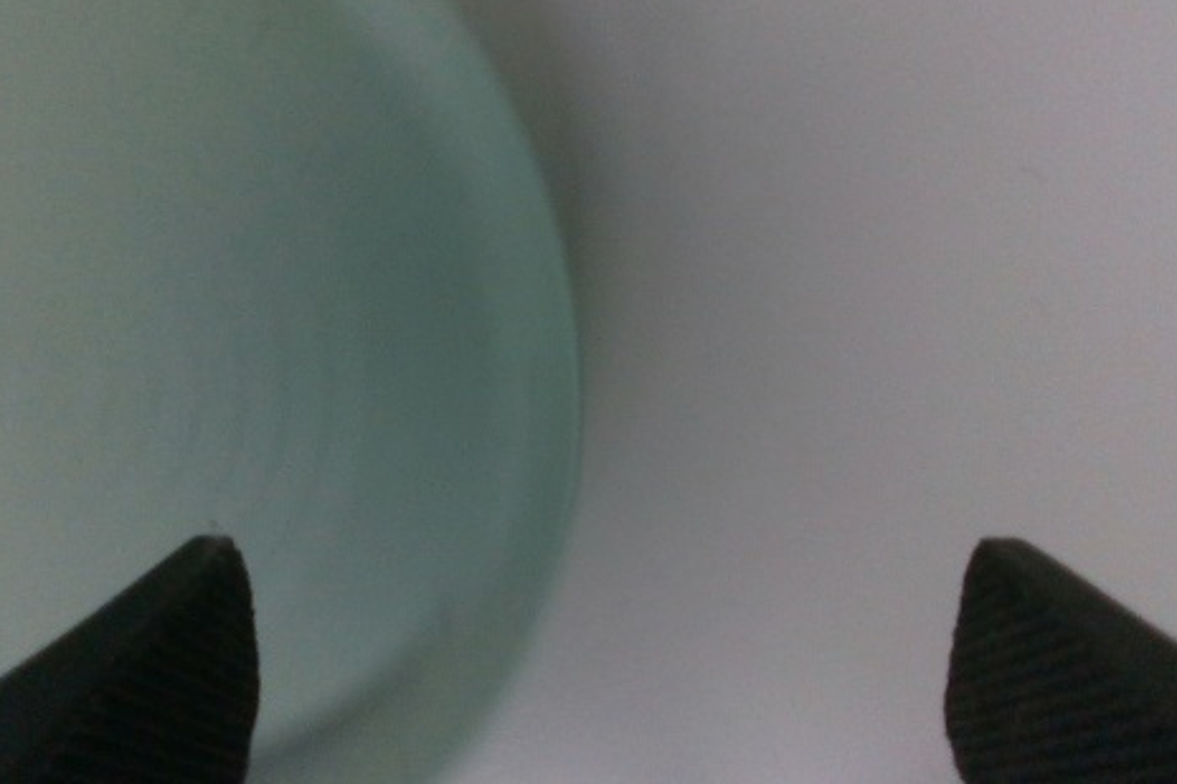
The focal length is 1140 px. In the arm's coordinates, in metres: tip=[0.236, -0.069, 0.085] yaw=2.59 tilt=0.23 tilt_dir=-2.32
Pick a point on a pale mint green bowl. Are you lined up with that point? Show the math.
Pale mint green bowl: at (110, 305)
Going straight down, the gripper lands at: (556, 477)
Error right in the image ≈ -0.073 m
Error up in the image ≈ 0.028 m
Image right, in the arm's axes = (cos(yaw), sin(yaw)) = (cos(2.59), sin(2.59)) = (-0.852, 0.524)
Image up, in the arm's axes = (-sin(yaw), cos(yaw)) = (-0.524, -0.852)
Move = error right × image right + error up × image up = -0.073 × (-0.852, 0.524) + 0.028 × (-0.524, -0.852) = (0.048, -0.062) m
Goal = tip + move = (0.236, -0.069) + (0.048, -0.062) = (0.284, -0.131) m
Length of the move = √(0.048² + (-0.062)²) = 0.078 m
Lined up (within 0.02 m)? 0.078 ≥ 0.02, so no
